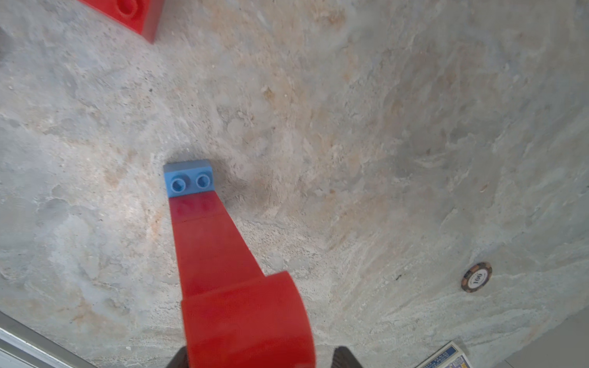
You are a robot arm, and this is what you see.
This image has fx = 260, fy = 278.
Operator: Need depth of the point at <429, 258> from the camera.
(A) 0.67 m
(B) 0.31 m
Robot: (B)
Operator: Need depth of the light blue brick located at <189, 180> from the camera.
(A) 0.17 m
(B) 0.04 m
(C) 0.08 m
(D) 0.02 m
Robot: (A)
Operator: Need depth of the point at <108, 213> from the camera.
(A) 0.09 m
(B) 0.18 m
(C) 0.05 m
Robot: (B)
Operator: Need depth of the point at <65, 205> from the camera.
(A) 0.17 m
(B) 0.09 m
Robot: (A)
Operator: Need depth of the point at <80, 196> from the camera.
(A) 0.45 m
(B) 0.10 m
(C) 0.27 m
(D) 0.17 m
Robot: (D)
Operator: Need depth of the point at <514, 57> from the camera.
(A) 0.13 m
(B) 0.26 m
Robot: (B)
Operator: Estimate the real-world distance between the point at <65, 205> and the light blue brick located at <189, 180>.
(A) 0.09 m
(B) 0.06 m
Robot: (A)
